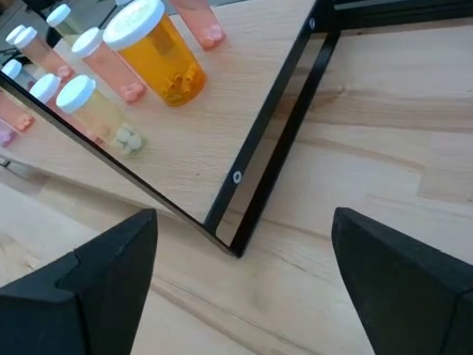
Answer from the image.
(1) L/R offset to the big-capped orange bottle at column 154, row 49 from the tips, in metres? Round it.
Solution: 0.04 left
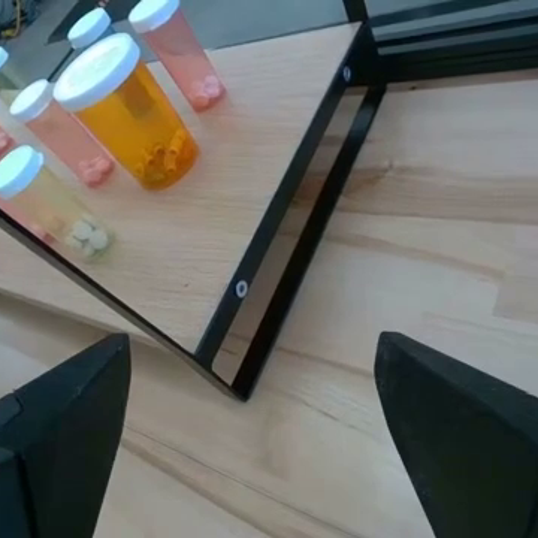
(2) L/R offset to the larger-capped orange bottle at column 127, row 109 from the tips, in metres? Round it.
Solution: 0.04 left
